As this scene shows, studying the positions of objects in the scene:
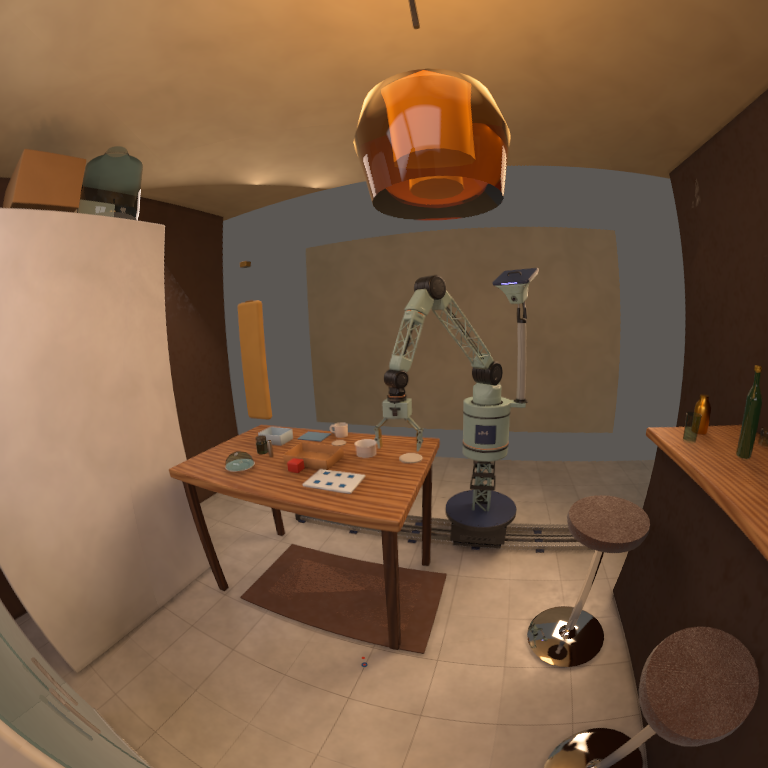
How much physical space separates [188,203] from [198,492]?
2.594 m

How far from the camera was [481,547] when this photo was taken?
79.05 inches

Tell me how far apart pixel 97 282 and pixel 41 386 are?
56.0 cm

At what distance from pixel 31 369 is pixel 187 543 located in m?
1.357

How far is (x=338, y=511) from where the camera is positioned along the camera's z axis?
1.107 meters

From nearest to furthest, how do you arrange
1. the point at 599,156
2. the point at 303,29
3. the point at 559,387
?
the point at 303,29 < the point at 599,156 < the point at 559,387

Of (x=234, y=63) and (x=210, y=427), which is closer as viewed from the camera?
(x=234, y=63)

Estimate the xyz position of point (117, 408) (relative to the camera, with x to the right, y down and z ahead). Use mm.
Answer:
(-1326, 122, 1283)

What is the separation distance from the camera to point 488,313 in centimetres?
403.9

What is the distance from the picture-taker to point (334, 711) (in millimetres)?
897

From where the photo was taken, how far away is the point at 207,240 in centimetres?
263.2

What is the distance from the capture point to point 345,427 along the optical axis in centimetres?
187.1

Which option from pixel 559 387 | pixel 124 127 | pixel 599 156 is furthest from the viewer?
pixel 559 387

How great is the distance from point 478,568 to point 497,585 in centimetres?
19.4

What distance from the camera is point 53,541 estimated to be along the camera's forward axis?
837mm

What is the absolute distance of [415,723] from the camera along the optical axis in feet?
2.733

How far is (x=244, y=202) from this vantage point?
8.274 ft

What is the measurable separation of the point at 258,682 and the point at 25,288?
78.86 inches

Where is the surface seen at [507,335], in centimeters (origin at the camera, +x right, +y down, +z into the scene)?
(157.4, -61.8, 401.5)

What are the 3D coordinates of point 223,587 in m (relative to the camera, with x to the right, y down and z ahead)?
(-0.972, 1.233, 1.591)

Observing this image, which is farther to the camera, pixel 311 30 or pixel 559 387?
pixel 559 387

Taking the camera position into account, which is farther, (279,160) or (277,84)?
(279,160)

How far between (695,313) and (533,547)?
6.591ft
